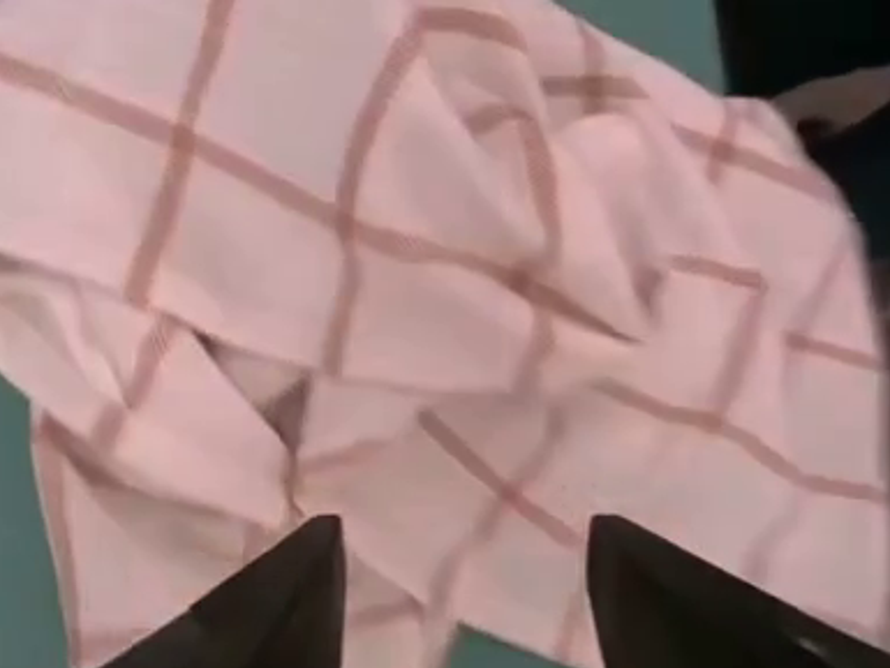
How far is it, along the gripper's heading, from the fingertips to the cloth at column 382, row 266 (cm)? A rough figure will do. about 11 centimeters
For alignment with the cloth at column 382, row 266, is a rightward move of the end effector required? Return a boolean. false
